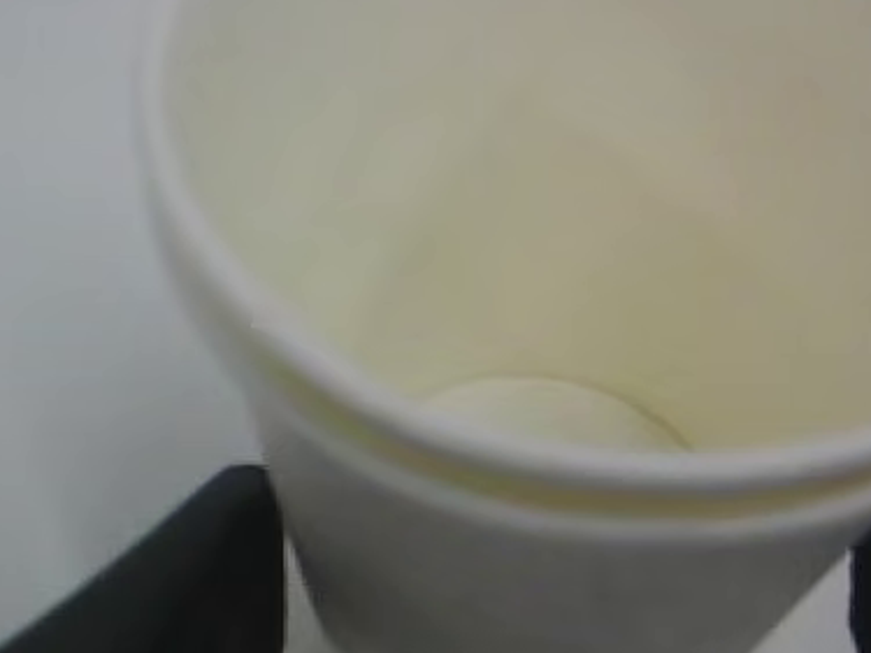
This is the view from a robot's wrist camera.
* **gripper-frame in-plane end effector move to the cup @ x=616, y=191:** right by 1 cm, up by 3 cm
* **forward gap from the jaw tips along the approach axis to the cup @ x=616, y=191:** 3 cm
